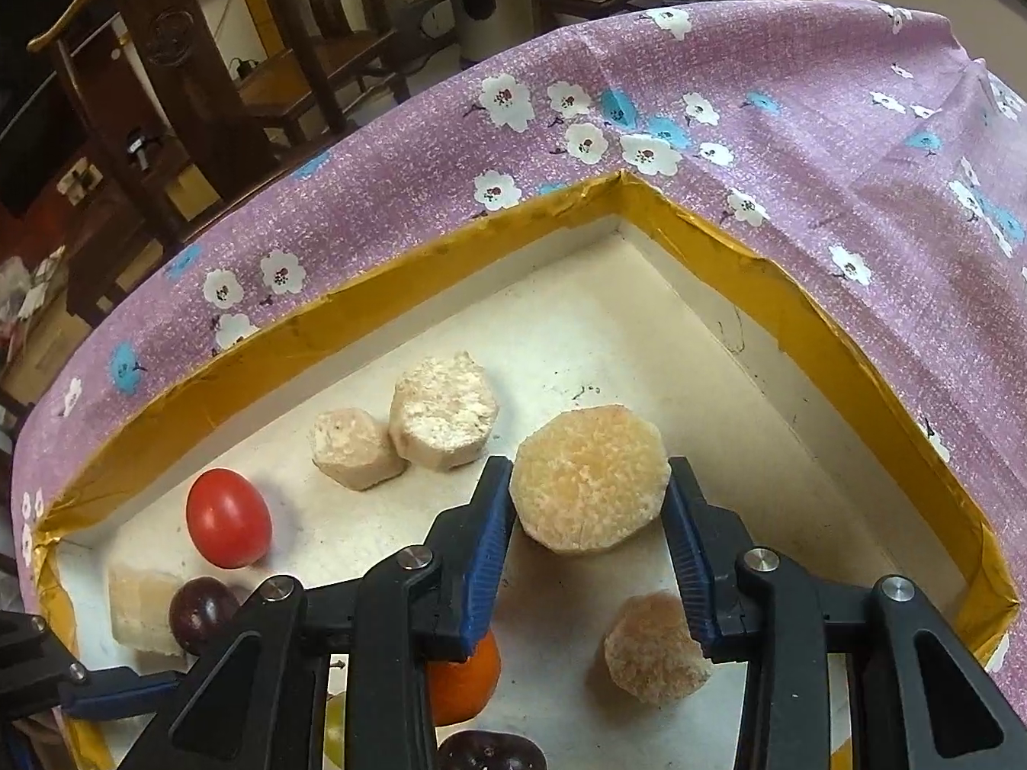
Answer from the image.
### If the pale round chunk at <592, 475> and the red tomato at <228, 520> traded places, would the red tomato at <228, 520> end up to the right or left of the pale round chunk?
Right

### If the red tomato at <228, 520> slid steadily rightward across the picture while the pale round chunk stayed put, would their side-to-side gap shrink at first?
Yes

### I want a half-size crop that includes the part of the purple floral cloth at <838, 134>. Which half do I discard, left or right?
Left

